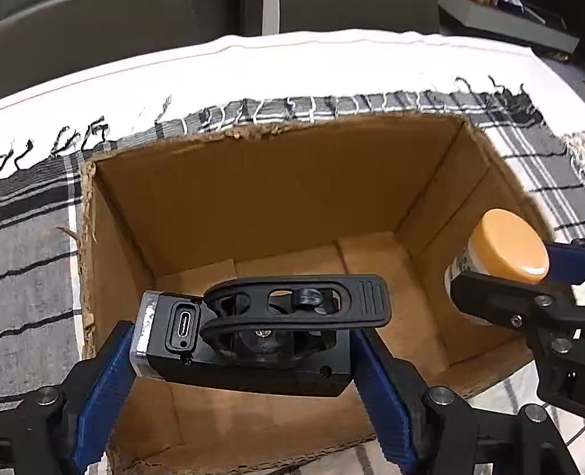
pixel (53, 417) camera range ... 60 millimetres
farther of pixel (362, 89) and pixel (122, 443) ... pixel (362, 89)
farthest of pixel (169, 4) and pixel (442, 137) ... pixel (169, 4)
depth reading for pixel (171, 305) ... 109 millimetres
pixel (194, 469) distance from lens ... 96 millimetres
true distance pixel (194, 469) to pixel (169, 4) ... 553 millimetres
